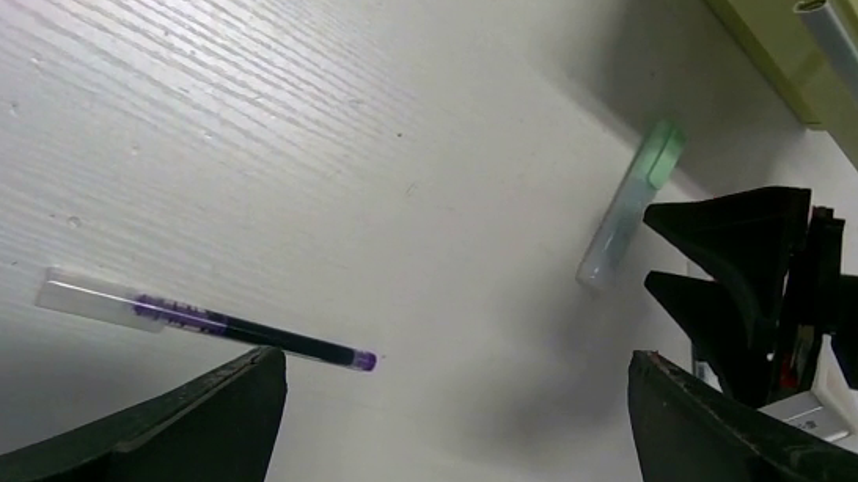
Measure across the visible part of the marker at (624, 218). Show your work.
True span ≈ 11.7 cm
Endpoints: (590, 286), (673, 125)
Span in the image = √((673 - 590)² + (286 - 125)²) = 181 px
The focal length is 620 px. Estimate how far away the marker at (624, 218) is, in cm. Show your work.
Depth = focal length × true span / span in the image = 620 × 11.7 / 181 = 40.1 cm
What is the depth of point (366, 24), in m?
0.274
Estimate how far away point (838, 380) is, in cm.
30.6
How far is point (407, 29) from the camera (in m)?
0.286
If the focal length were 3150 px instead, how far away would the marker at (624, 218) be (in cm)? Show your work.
Depth = focal length × true span / span in the image = 3150 × 11.7 / 181 = 203.6 cm
